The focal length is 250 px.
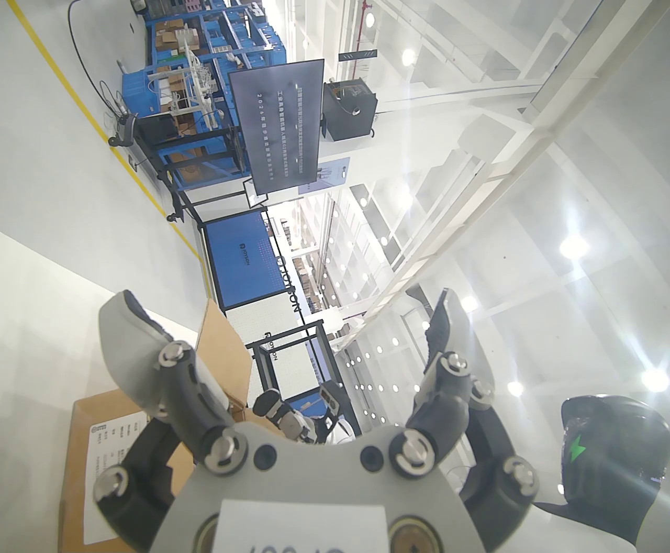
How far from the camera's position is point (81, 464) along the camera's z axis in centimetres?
24.3

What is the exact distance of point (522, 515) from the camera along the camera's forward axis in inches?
2.25

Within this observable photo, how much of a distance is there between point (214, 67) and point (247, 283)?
253.6 centimetres

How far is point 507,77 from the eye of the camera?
8.507 ft

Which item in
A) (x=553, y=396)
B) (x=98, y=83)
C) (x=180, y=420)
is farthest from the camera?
(x=553, y=396)

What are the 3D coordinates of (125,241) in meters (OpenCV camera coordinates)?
(-1.391, -0.282, 1.743)

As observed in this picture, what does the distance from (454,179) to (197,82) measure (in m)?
3.928

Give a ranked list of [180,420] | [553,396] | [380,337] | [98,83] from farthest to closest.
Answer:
[380,337] → [553,396] → [98,83] → [180,420]

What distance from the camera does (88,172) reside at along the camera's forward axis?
1.473 m

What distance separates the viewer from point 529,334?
156.26 inches

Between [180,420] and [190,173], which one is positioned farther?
[190,173]

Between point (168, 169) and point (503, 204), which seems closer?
point (168, 169)

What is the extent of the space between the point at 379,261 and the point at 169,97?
4.302 metres

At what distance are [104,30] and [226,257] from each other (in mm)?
2612

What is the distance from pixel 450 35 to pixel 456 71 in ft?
1.366

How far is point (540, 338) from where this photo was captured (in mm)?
3833

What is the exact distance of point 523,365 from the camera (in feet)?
13.515

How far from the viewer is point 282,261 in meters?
3.711

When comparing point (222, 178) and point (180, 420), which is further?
point (222, 178)

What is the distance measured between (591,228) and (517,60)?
7.369 feet

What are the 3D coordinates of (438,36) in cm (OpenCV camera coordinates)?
(140.9, -290.6, 277.2)

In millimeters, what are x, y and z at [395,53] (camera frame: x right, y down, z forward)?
(1015, -3040, 3187)

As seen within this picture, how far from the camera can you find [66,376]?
12.12 inches
